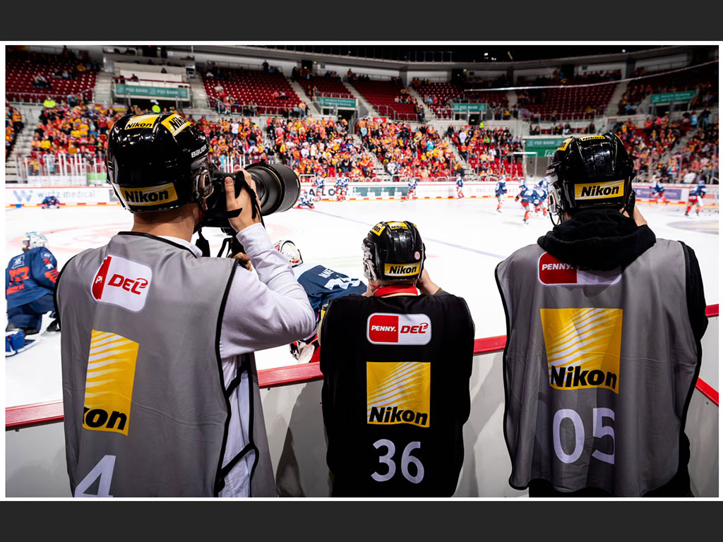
**Question:** Now determine: the camera near (267,191) or the hockey helmet near (157,161), which is farther from the camera? Use a full sentence.
**Answer:** From the camera's viewpoint, the farther of the camera near (267,191) and the hockey helmet near (157,161) is the camera.

**Question:** Depth estimate for the black photographer bib near (395,393), please. Measure in m. Roughly is fine. Use a full sentence.
**Answer:** By my estimate, the black photographer bib near (395,393) is 1.9m from the camera.

**Question:** Give your best guess for how wide the black photographer bib near (395,393) is. Measure in m. Roughly is fine. Use a full sentence.
**Answer:** The black photographer bib near (395,393) is approximately 0.4m in width.

